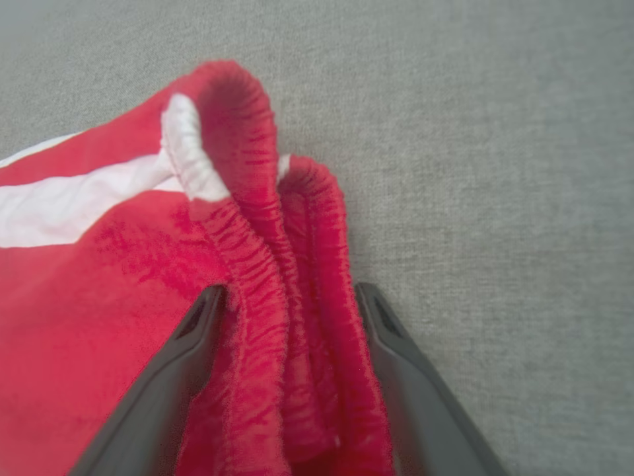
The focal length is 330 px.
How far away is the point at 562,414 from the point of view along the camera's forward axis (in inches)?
2.91

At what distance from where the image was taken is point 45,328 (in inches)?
4.51

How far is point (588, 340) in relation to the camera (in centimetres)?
7.6

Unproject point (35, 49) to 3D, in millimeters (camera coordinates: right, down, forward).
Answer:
(-208, -140, 226)

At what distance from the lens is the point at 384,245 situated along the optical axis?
9.6cm

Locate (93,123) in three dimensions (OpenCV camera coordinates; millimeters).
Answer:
(-114, -59, 160)

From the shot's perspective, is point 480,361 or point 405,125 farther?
point 405,125

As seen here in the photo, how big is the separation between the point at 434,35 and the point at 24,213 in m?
0.181

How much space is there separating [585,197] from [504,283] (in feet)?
0.093

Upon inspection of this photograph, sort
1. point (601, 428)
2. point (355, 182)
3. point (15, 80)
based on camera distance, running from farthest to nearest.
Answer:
point (15, 80) > point (355, 182) > point (601, 428)

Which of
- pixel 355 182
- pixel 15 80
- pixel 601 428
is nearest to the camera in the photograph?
pixel 601 428

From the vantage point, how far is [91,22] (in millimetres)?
203

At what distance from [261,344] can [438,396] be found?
1.80 inches

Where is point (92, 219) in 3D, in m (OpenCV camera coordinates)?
(-0.091, -0.008, 0.124)

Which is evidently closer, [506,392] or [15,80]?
[506,392]

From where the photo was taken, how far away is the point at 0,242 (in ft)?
0.455

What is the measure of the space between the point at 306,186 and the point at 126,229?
0.066 metres

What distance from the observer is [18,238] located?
0.444ft

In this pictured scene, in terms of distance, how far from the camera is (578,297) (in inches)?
3.13

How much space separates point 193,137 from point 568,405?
11.1 centimetres

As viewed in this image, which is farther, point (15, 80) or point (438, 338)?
point (15, 80)

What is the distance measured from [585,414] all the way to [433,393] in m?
0.037

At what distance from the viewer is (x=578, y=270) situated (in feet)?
0.265
